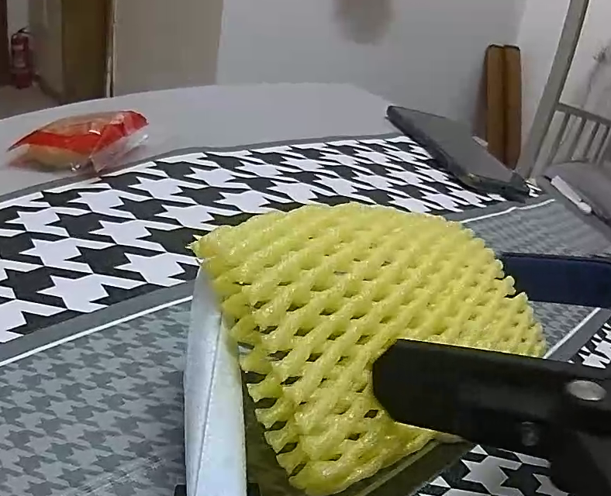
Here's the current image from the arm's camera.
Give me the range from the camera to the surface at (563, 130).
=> 1.383 m
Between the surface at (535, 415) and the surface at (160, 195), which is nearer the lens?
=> the surface at (535, 415)
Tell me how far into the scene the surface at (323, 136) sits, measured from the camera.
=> 0.390 m
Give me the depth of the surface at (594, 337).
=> 0.245 m
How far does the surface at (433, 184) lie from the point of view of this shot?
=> 0.357 m
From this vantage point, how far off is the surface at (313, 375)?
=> 0.098 m
